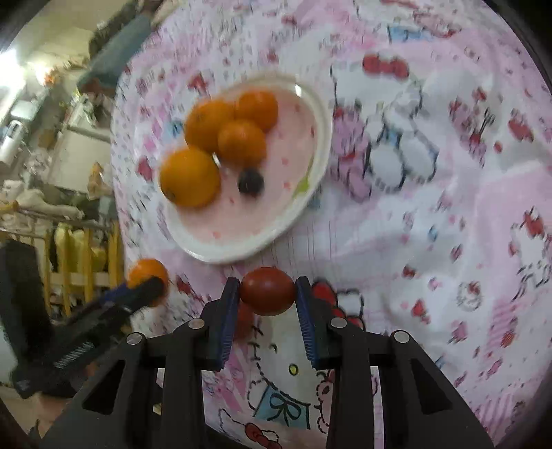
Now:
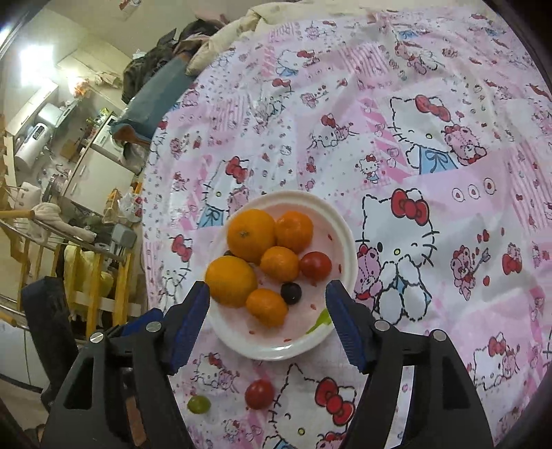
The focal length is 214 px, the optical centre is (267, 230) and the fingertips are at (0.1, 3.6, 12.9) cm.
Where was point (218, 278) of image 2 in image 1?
[173, 173]
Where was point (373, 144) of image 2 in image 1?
[337, 28]
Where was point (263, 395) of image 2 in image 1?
[238, 324]
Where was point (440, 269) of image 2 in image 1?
[438, 121]
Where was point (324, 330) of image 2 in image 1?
[303, 198]
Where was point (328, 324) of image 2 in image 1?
[307, 191]
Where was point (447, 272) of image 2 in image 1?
[448, 126]
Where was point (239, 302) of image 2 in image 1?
[200, 204]
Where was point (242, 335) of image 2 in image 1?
[205, 240]
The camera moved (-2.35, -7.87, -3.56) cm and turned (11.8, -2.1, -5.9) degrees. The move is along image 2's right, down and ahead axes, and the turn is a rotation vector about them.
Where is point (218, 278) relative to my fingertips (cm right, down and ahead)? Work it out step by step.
Same point in image 1: (173, 173)
Lens distortion: too large to triangulate
Depth ≈ 22.1 cm
Right of the camera ≈ -5.3 cm
Down from the camera ≈ 5.2 cm
From the fingertips = (right, down, depth) − fingertips = (-5.3, 5.2, 22.1) − (0.1, 3.6, 12.9) = (-5.4, 1.6, 9.2) cm
Between the fingers? no
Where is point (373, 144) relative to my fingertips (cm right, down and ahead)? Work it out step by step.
Same point in image 1: (337, 28)
Lens distortion: too large to triangulate
Depth ≈ 22.5 cm
Right of the camera ≈ 13.1 cm
Down from the camera ≈ -10.6 cm
From the fingertips = (right, down, depth) − fingertips = (13.1, -10.6, 22.5) − (0.1, 3.6, 12.9) = (13.0, -14.2, 9.6) cm
Between the fingers? no
